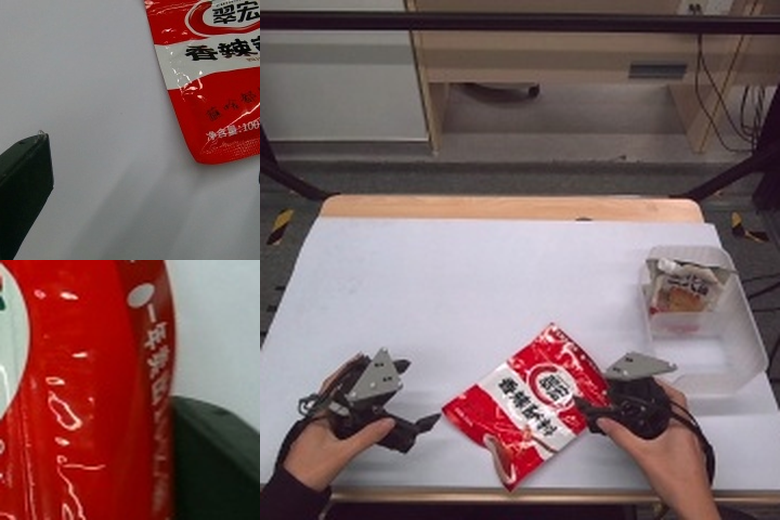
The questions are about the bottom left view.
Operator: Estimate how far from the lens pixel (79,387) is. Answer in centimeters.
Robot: Approximately 13.2 centimeters
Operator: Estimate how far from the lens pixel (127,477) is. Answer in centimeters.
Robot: Approximately 11.7 centimeters
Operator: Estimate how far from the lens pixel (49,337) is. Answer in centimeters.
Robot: Approximately 14.1 centimeters
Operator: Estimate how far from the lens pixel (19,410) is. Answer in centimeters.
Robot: Approximately 12.8 centimeters
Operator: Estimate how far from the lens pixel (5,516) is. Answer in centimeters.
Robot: Approximately 11.4 centimeters
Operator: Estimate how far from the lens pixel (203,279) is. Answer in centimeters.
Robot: Approximately 18.2 centimeters
